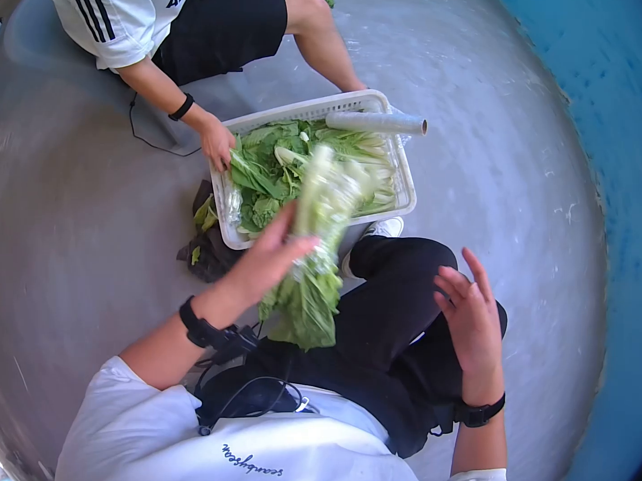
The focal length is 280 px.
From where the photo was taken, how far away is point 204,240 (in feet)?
3.054

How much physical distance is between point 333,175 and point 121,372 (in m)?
0.366

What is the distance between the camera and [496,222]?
39.47 inches

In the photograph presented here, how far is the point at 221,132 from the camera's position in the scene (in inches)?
24.16

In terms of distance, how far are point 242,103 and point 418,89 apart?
72.2 cm

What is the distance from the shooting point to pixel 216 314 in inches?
12.01

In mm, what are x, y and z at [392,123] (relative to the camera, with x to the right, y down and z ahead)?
(189, -295, 649)

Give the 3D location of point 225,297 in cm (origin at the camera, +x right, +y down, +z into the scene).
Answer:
(-10.9, 6.7, 30.2)

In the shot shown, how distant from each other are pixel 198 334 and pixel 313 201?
21.2cm

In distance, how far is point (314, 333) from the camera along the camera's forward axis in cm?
34.8

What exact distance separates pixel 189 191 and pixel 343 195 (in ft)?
2.913

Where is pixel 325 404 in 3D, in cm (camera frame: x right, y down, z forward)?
(1.4, 25.3, 37.6)

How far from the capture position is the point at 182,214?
979 millimetres

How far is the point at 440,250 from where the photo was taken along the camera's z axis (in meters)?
0.520

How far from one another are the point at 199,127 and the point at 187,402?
57.5 centimetres

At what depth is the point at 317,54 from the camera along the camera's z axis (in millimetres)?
635

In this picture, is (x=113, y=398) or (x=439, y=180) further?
(x=439, y=180)

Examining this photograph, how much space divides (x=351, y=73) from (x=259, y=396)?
82.9 cm

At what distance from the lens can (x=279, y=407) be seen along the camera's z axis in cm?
35.1
